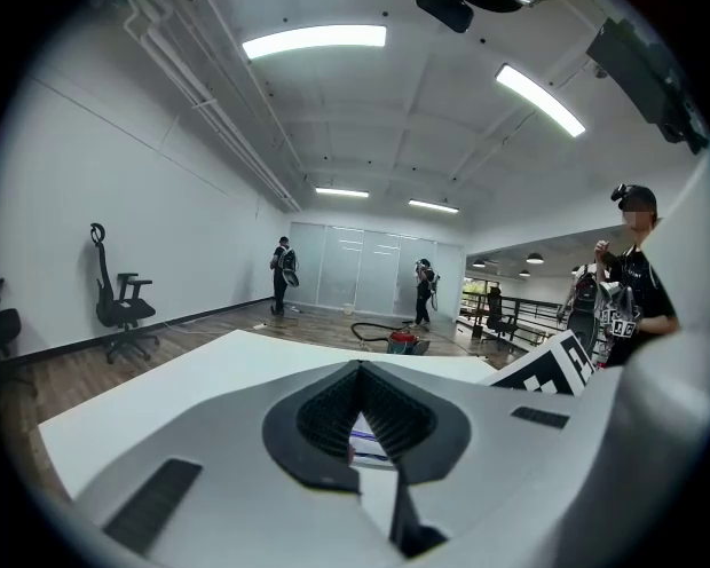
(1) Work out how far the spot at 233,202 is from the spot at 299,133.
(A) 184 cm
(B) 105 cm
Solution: A
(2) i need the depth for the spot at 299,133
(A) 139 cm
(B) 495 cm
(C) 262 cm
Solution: C
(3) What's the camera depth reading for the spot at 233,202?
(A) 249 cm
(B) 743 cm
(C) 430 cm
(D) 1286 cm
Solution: A
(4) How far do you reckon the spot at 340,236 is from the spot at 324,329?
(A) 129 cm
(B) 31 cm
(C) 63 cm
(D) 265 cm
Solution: D
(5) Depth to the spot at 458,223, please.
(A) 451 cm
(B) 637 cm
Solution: A
